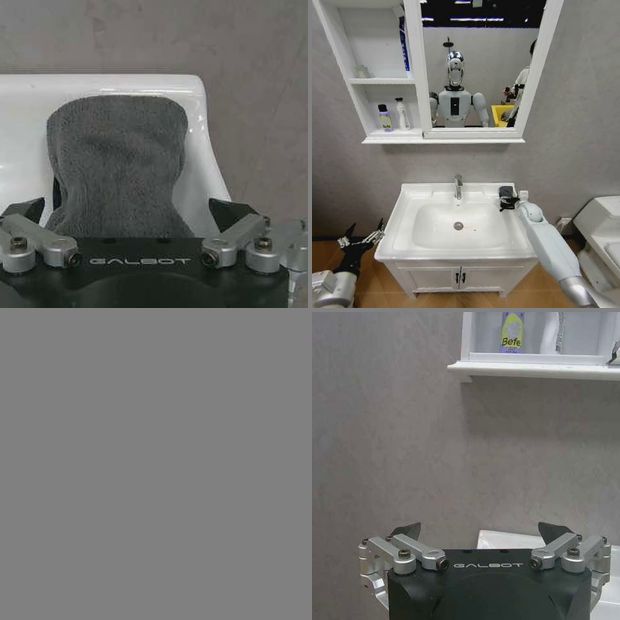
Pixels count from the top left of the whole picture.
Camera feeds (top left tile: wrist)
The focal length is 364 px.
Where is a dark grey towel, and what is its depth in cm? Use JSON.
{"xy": [119, 161], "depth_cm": 20.1}
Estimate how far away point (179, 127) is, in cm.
22.6
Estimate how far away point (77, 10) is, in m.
0.241
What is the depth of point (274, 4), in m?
0.249
